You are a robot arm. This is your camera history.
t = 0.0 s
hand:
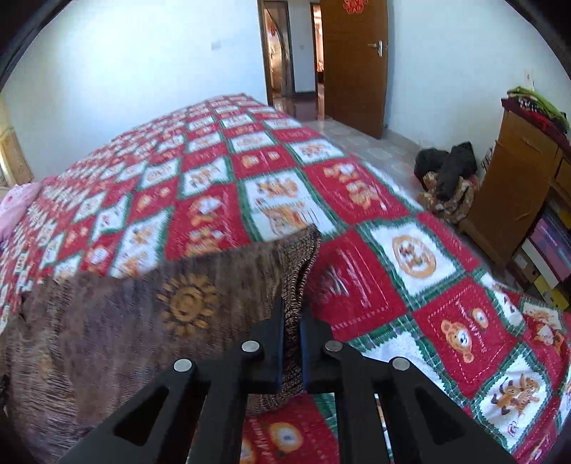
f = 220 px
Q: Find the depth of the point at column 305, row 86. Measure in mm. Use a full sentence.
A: The camera is separated from the point at column 305, row 86 by 3261 mm.
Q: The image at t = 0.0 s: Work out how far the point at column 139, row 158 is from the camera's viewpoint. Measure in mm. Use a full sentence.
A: The camera depth at the point at column 139, row 158 is 476 mm.
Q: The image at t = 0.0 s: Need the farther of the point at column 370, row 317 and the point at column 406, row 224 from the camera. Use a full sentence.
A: For the point at column 370, row 317 versus the point at column 406, row 224, the deeper object is the point at column 406, row 224.
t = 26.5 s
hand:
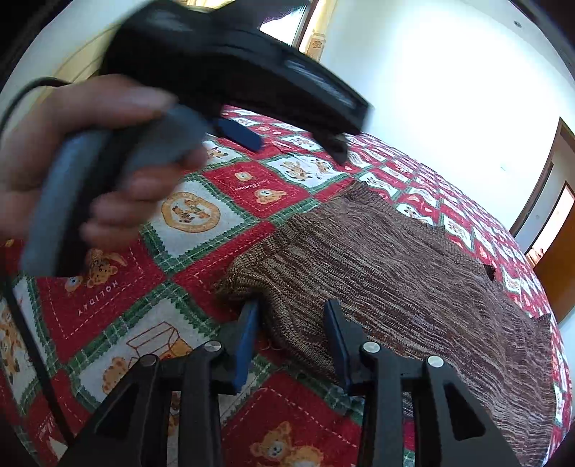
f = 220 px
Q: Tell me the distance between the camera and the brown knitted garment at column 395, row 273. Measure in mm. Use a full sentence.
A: The range from the camera to the brown knitted garment at column 395, row 273 is 163 mm.
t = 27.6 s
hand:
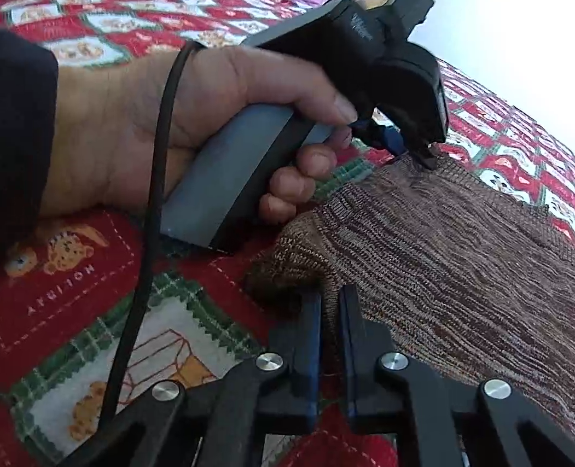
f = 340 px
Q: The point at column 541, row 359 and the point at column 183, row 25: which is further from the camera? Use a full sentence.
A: Looking at the point at column 541, row 359 and the point at column 183, row 25, the one further back is the point at column 183, row 25.
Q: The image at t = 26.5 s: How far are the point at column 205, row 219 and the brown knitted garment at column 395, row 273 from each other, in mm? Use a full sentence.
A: The brown knitted garment at column 395, row 273 lies at a distance from the point at column 205, row 219 of about 160 mm.
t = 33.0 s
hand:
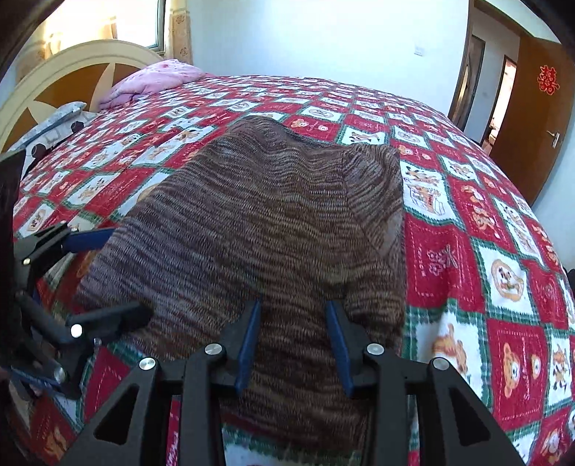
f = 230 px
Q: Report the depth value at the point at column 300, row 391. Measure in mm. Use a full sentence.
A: The distance between the lens and the point at column 300, row 391 is 90 mm.
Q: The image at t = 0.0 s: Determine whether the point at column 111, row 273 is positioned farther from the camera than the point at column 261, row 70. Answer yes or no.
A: No.
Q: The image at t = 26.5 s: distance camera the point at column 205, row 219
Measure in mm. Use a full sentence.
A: From where the picture was taken, the point at column 205, row 219 is about 169 mm away.
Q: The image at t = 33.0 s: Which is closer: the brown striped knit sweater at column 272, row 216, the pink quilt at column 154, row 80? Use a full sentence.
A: In the comparison between the brown striped knit sweater at column 272, row 216 and the pink quilt at column 154, row 80, the closer to the camera is the brown striped knit sweater.
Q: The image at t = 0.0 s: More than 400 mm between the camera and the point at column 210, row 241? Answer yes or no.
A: No.
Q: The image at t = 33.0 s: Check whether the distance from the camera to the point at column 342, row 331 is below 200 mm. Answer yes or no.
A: Yes.
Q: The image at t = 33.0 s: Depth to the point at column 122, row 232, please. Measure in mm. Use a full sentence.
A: In camera coordinates, the point at column 122, row 232 has a depth of 127 mm.
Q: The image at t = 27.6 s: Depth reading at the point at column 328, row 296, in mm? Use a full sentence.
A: Relative to the camera, the point at column 328, row 296 sits at a depth of 121 mm.
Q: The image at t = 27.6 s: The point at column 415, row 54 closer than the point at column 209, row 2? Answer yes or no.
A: Yes.
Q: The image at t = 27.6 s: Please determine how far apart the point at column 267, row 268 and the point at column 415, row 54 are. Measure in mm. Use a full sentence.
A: Measured point to point, the point at column 267, row 268 and the point at column 415, row 54 are 129 mm apart.
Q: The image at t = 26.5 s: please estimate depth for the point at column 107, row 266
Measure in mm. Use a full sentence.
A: The point at column 107, row 266 lies at roughly 108 mm from the camera.
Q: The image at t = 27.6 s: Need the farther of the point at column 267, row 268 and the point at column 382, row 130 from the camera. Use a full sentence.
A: For the point at column 267, row 268 versus the point at column 382, row 130, the deeper object is the point at column 382, row 130.
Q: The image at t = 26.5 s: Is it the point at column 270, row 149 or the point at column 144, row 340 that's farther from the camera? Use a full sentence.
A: Comparing the point at column 144, row 340 and the point at column 270, row 149, the more distant object is the point at column 270, row 149.
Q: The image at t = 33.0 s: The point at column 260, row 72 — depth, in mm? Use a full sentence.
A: Seen from the camera, the point at column 260, row 72 lies at a depth of 1793 mm.
